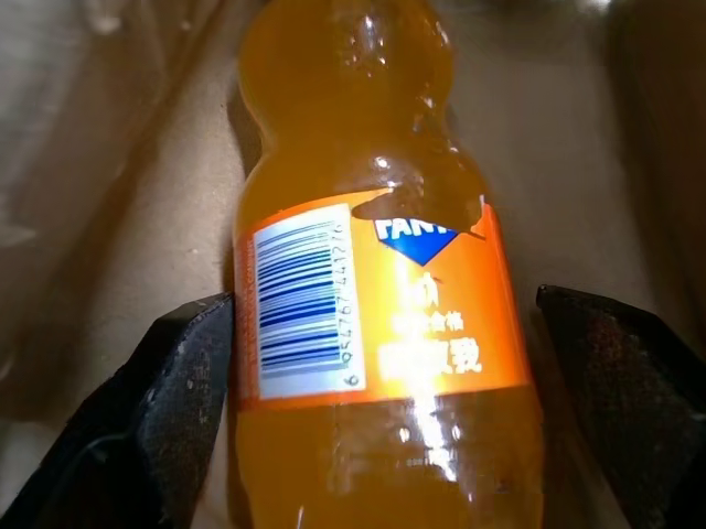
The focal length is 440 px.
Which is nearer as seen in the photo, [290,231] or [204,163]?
[290,231]

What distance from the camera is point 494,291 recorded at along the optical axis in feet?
0.262

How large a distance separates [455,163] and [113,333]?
87 millimetres

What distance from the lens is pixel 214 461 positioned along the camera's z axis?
3.64 inches

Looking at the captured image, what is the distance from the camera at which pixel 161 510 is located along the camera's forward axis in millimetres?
65

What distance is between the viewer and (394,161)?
0.083 metres

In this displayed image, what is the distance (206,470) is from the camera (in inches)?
3.20

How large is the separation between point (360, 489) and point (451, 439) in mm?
16

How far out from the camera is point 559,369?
0.101 metres

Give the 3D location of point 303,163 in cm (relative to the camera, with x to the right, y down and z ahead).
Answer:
(-0.8, -1.9, 8.6)

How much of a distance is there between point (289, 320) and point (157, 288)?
0.167 ft

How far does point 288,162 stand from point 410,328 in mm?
42

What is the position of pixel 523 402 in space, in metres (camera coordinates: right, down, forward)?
(0.030, 0.024, 0.074)

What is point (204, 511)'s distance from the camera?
9.0cm

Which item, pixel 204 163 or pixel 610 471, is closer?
pixel 610 471

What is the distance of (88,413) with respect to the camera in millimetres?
60

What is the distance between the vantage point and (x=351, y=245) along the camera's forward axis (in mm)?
76

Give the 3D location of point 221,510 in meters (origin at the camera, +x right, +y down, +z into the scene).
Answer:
(-0.026, 0.053, 0.091)

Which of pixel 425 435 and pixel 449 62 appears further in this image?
pixel 449 62

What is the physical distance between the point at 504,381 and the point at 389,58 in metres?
0.069

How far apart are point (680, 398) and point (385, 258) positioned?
0.154 feet
